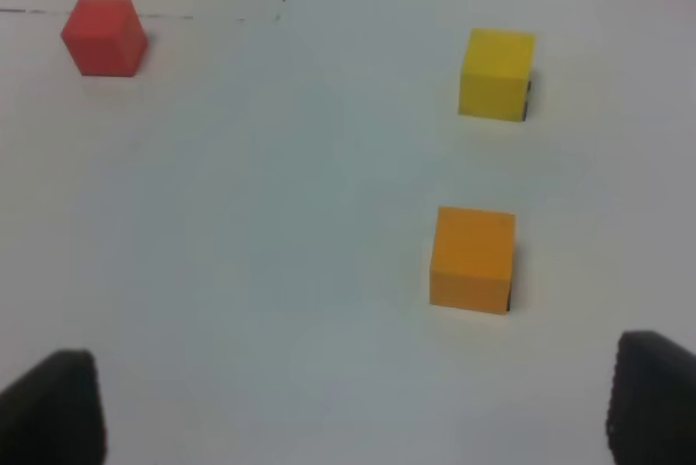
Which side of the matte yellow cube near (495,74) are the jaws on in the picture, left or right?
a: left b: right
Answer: a: left
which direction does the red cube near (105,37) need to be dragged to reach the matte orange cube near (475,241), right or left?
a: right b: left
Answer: a: right
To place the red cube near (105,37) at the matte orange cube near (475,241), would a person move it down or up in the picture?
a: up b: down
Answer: b: down
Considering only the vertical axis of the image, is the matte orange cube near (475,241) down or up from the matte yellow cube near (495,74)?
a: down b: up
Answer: a: down
